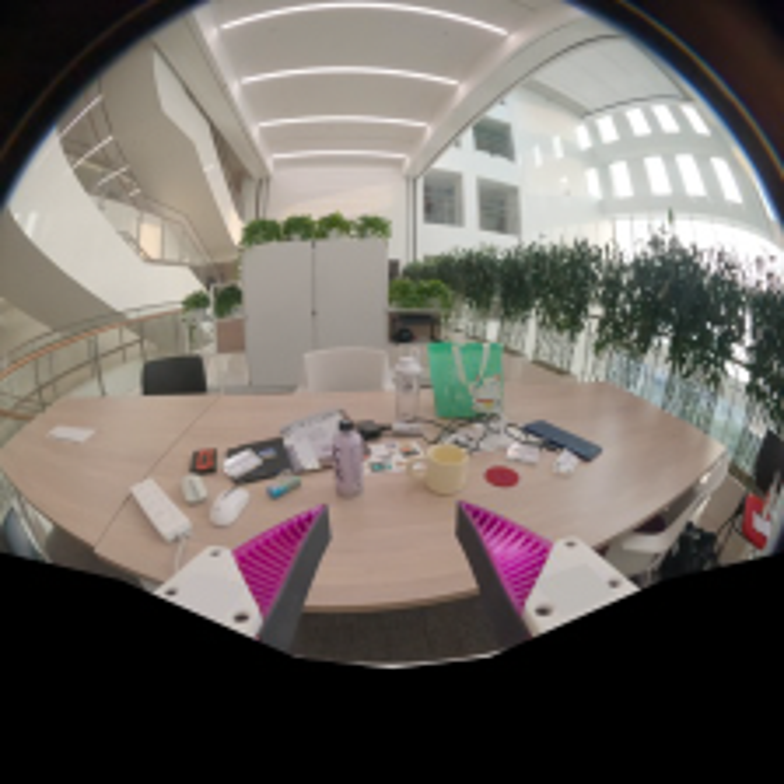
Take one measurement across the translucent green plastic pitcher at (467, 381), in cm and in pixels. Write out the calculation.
Physical size ≈ 24.6 cm
Edge pixels: (432, 381), (502, 381)
Size in the image = 502 − 432 = 70 px
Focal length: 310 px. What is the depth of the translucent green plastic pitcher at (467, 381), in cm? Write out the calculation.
Depth = focal length × physical size / size in the image = 310 × 24.6 / 70 = 108.9 cm
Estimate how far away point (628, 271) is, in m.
2.098
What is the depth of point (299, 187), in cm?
660.6
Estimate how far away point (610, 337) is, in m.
2.451
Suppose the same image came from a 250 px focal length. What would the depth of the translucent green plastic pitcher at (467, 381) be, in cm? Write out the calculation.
Depth = focal length × physical size / size in the image = 250 × 24.6 / 70 = 87.9 cm
